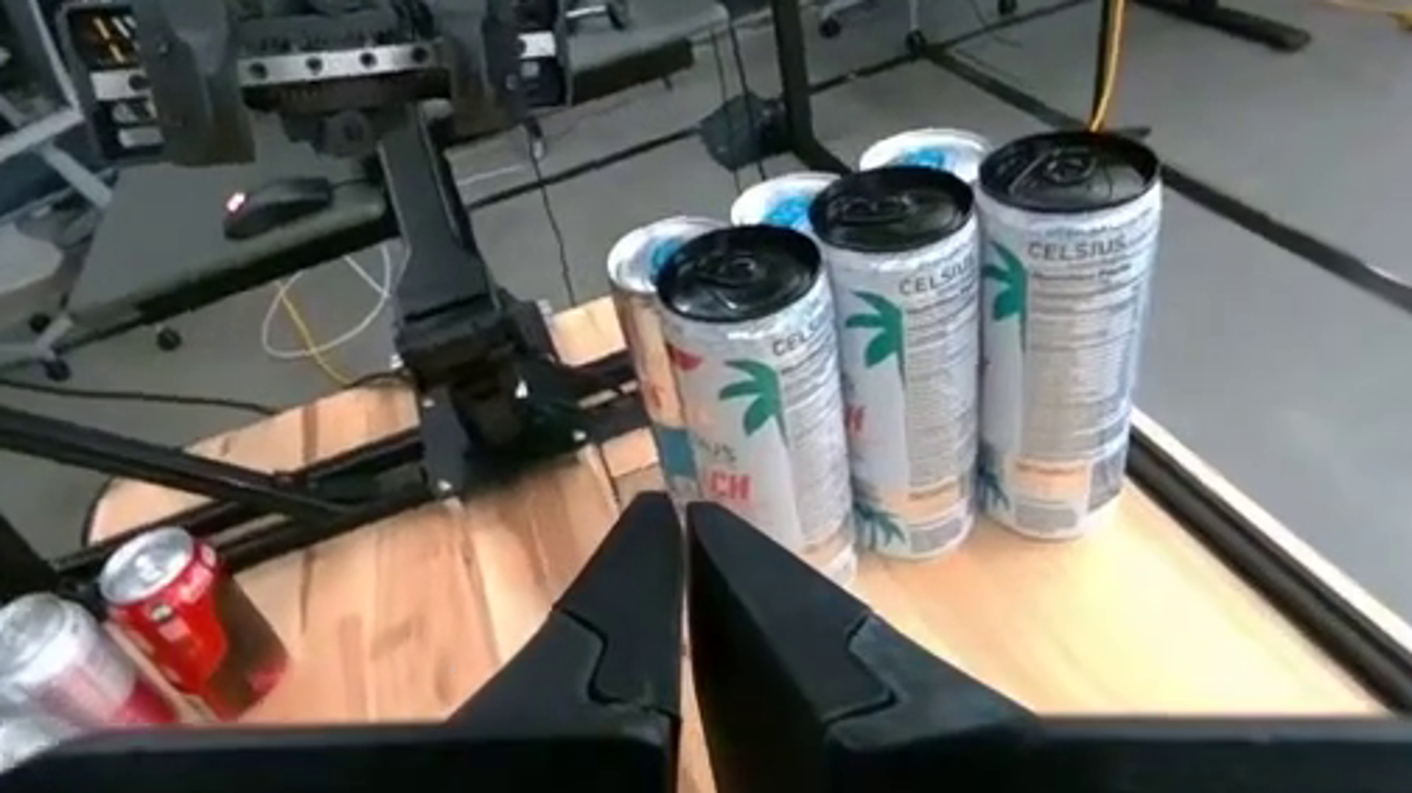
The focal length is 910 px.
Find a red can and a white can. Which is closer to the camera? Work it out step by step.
Red can: pixel (189, 617), depth ≈ 52.5 cm
White can: pixel (743, 281), depth ≈ 29.2 cm
Compare the depths: 29.2 < 52.5
Answer: white can
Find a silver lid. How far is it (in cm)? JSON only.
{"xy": [152, 559], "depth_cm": 53.0}
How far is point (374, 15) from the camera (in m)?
0.359
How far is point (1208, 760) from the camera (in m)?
0.035
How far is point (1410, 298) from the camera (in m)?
1.703
